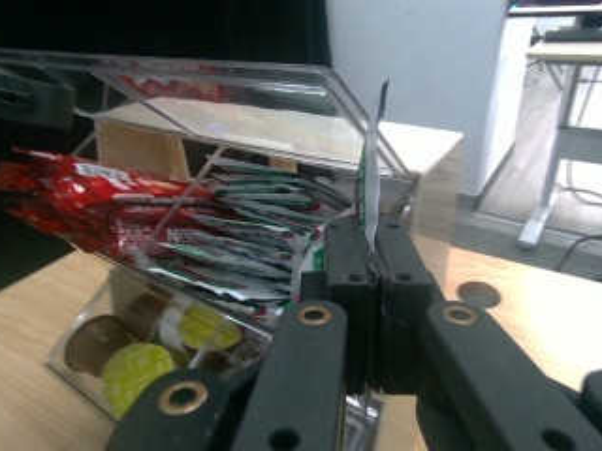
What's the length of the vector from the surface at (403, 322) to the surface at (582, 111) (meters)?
approx. 2.009 m

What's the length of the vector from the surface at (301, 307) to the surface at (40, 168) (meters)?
approx. 0.261 m

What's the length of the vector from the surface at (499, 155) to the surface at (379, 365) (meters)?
approx. 2.246 m

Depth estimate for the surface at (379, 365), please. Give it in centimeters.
approx. 8.3 cm

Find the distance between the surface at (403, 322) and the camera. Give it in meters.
approx. 0.078 m

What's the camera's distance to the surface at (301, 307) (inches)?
approx. 2.9 in

